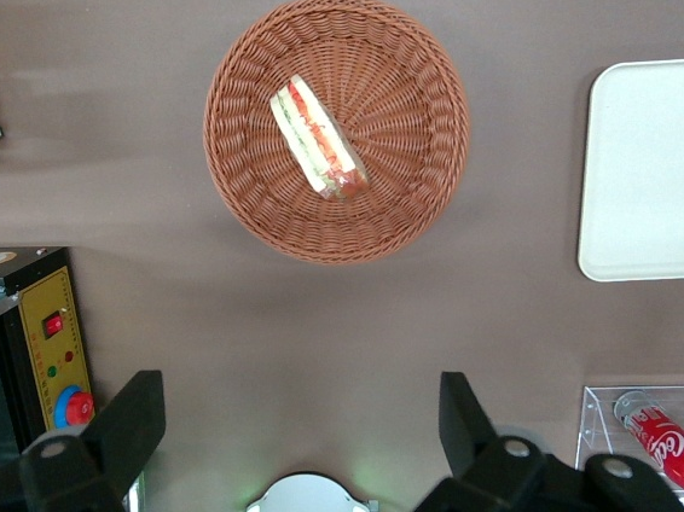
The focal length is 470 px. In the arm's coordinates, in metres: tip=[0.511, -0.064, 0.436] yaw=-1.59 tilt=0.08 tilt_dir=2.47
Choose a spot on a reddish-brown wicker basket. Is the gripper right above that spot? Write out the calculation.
Reddish-brown wicker basket: pixel (376, 68)
Going straight down, the gripper lands at: (346, 190)
Offset right in the picture ≈ 0.036 m
Offset up in the picture ≈ 0.144 m
Picture right, in the arm's axes = (cos(yaw), sin(yaw)) = (cos(-1.59), sin(-1.59)) = (-0.019, -1.000)
Picture up, in the arm's axes = (-sin(yaw), cos(yaw)) = (1.000, -0.019)
Move = offset right × picture right + offset up × picture up = 0.036 × (-0.019, -1.000) + 0.144 × (1.000, -0.019) = (0.143, -0.039) m
New position = tip + move = (0.511, -0.064) + (0.143, -0.039) = (0.654, -0.103) m
Distance to move = √(0.143² + (-0.039)²) = 0.148 m
Lined up (within 0.02 m)? 0.148 ≥ 0.02, so no
